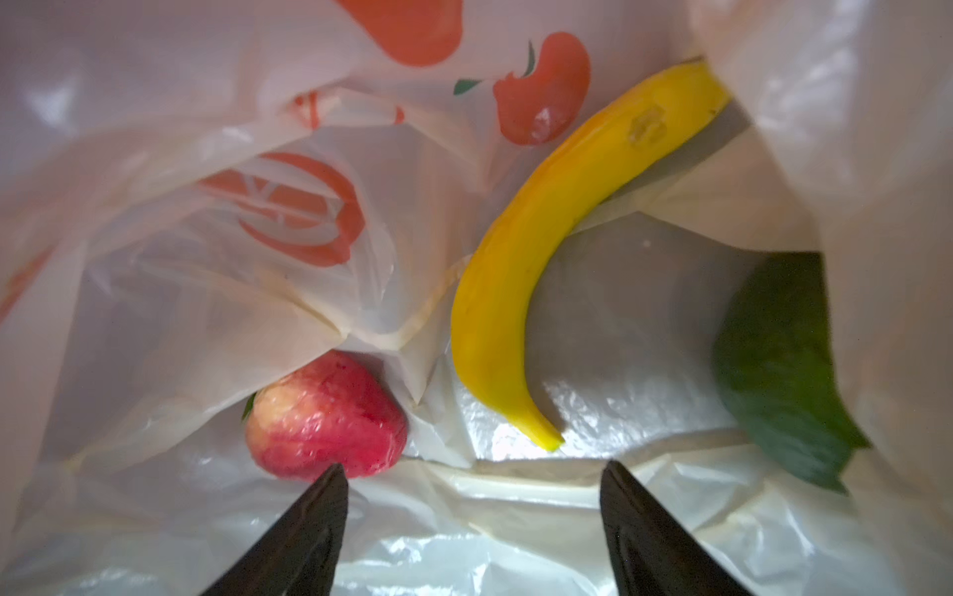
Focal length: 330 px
1. To measure how far the red apple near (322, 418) is from the gripper, holding the tape's zero end at the gripper, which way would the tape run as seen from the camera, right or left?
[1] right
[2] left
2
2. Relative to the banana, is a leftward gripper move in the camera view a move away from or toward it?
[1] away from
[2] toward
1
3. If a tool sweeps the banana leftward in the camera image, does the banana get closer to the red apple?
[1] no
[2] yes
2
